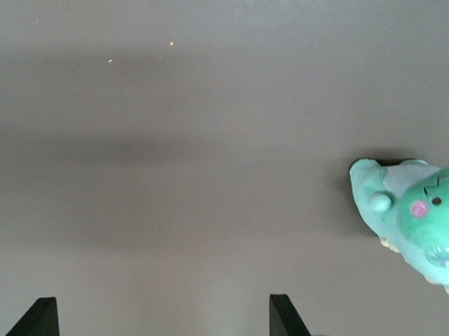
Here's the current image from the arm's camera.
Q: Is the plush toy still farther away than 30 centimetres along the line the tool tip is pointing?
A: nope
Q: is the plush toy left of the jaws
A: nope
